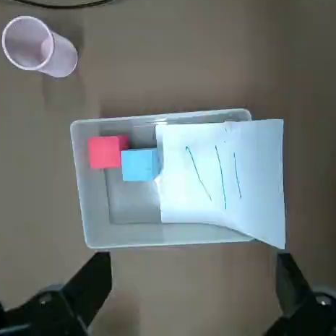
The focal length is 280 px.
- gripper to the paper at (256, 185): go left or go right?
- Right
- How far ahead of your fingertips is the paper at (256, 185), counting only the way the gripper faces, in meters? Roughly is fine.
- 0.33 m
